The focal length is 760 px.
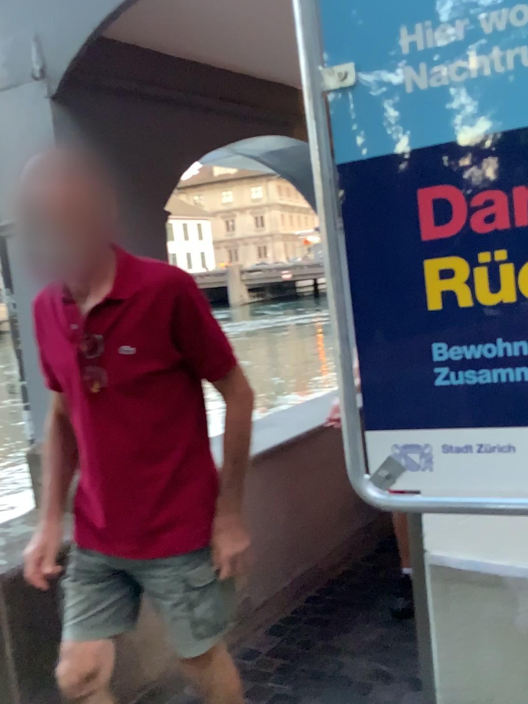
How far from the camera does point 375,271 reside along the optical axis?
1.10 m

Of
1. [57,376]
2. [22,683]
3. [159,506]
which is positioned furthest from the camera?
[22,683]

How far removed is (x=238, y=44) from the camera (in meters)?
2.60

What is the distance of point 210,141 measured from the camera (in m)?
2.99

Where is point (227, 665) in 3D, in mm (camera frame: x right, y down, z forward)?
(-88, 762, 1842)

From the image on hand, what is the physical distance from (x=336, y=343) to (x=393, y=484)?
0.22 meters

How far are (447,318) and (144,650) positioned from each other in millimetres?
1946

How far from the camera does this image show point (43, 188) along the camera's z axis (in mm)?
1600

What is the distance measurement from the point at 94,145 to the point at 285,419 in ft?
5.15

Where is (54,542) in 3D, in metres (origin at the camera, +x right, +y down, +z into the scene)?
(-0.49, 0.45, 1.79)

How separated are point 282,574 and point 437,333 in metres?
2.30

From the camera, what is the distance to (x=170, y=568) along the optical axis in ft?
5.69

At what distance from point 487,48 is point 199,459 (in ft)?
3.48

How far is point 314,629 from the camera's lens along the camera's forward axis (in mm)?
2971

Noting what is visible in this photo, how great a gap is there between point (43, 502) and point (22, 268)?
1.07 meters

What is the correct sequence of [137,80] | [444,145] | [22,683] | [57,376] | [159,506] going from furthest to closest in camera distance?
[137,80]
[22,683]
[57,376]
[159,506]
[444,145]

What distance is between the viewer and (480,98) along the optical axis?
39.6 inches

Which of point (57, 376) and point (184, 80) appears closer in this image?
point (57, 376)

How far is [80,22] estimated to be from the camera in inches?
88.5

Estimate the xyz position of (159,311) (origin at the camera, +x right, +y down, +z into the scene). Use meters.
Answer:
(-0.23, -0.09, 1.65)

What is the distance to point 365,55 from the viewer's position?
1058 millimetres

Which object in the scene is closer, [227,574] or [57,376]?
[227,574]
